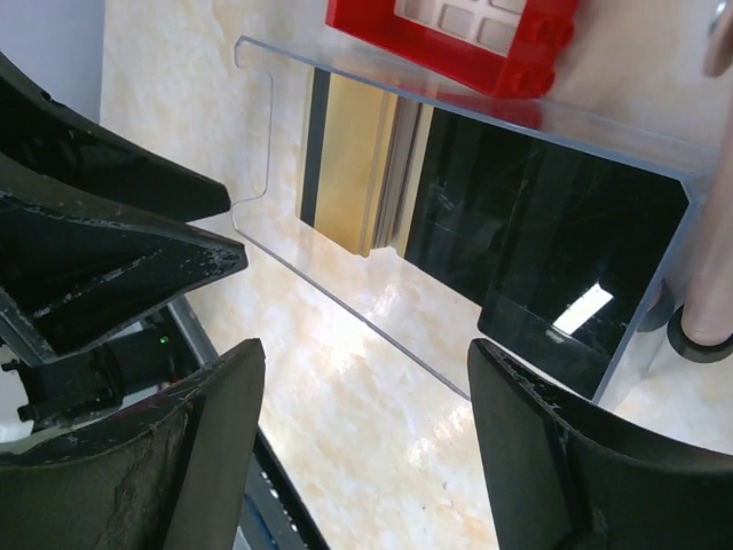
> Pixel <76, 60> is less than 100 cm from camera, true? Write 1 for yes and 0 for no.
1
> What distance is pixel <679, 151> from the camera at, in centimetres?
16 cm.
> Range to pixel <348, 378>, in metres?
0.33 m.
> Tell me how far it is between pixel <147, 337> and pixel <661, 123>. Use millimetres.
501 mm.
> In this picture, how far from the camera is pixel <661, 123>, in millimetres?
161 mm.
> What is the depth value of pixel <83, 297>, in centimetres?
19 cm.
